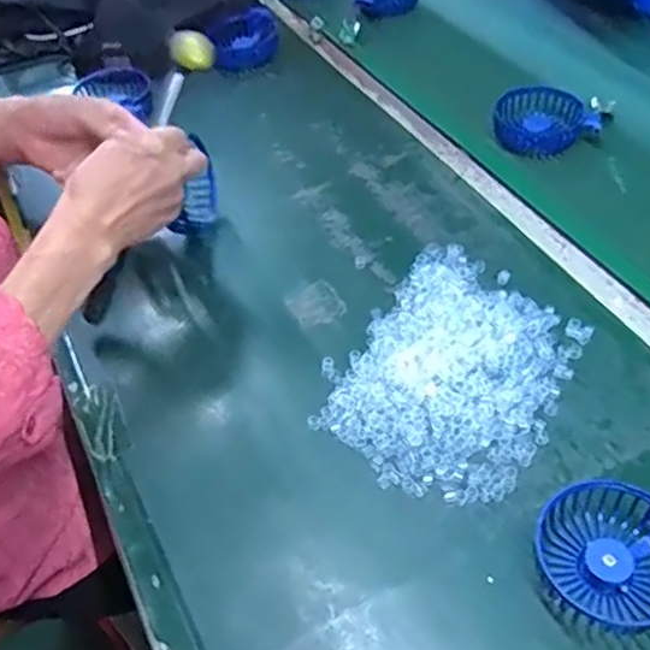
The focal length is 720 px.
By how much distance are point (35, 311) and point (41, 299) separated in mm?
10

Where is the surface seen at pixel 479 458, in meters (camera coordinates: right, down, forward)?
(0.108, 0.093, 0.501)

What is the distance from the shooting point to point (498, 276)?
61.3cm

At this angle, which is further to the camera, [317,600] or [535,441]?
[535,441]

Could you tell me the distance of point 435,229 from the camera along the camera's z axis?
0.666 meters

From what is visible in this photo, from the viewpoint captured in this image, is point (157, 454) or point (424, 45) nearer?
point (157, 454)

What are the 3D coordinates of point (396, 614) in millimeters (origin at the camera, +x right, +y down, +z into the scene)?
(44, 178, 437)

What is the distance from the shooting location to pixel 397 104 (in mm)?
818

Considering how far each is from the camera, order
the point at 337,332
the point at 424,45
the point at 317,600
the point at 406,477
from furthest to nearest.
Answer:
the point at 424,45 → the point at 337,332 → the point at 406,477 → the point at 317,600

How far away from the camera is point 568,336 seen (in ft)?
1.859

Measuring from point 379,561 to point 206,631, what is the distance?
11.7 centimetres

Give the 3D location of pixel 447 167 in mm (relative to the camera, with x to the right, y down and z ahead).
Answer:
(119, -152, 711)

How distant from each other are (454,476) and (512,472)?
0.039m

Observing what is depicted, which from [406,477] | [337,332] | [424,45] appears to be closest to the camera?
[406,477]

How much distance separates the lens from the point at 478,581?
0.446 m

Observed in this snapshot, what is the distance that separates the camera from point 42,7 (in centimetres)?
97.4

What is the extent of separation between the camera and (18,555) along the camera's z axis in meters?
0.626

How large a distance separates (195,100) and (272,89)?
0.090 meters

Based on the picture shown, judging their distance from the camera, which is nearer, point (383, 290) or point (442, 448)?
point (442, 448)

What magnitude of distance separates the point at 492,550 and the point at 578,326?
0.672 feet

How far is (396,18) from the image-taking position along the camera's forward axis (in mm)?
952

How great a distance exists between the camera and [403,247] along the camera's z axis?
25.91 inches

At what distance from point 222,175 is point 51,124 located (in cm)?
16.6
